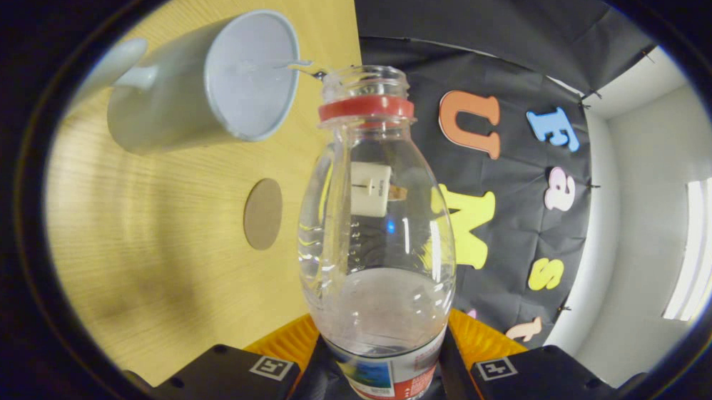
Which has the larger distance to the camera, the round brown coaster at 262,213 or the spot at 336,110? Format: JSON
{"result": "round brown coaster at 262,213"}
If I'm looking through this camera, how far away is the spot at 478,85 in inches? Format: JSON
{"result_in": 33.6}
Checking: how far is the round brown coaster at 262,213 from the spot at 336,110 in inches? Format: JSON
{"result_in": 10.4}
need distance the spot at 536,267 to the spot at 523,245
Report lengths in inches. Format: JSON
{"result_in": 7.1}
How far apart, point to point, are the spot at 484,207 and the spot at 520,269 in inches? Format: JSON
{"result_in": 16.4}
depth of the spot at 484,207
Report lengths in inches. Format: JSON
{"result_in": 33.3}
